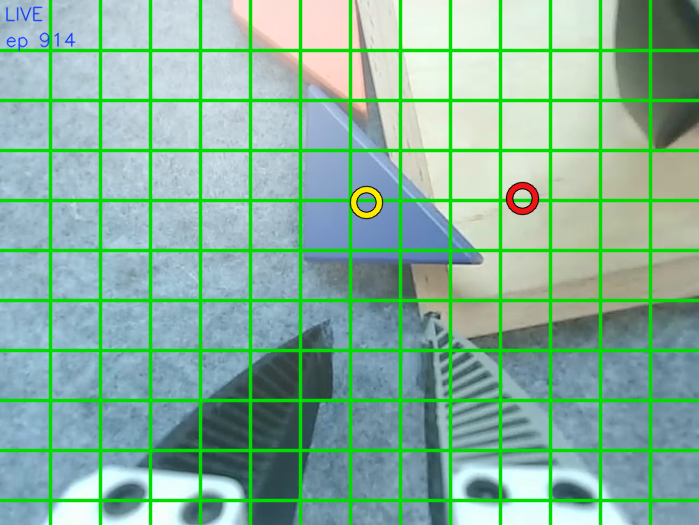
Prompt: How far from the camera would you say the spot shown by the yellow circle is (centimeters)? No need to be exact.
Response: Approx. 12 centimetres

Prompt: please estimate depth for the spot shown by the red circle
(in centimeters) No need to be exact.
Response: Approx. 13 centimetres

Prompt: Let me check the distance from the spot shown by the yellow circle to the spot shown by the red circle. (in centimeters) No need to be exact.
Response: Approx. 4 centimetres

